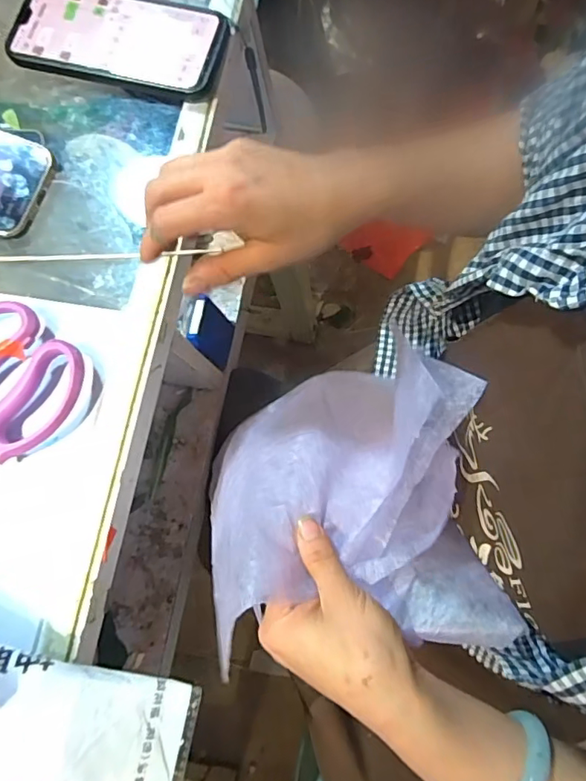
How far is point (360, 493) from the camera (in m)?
0.279
